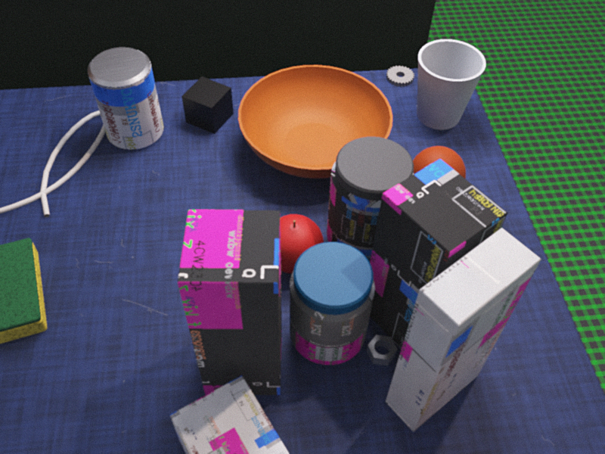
<question>What's the camera's distance to the nut located at column 383, row 343? (in centimeters) Return JSON.</question>
<answer>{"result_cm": 64.4}</answer>
<question>What's the camera's distance to the gear located at column 400, row 80? (in centimeters) Return JSON.</question>
<answer>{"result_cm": 90.3}</answer>
<question>What's the camera's distance to the spot at column 249, row 371? (in centimeters) Return JSON.</question>
<answer>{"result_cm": 57.3}</answer>
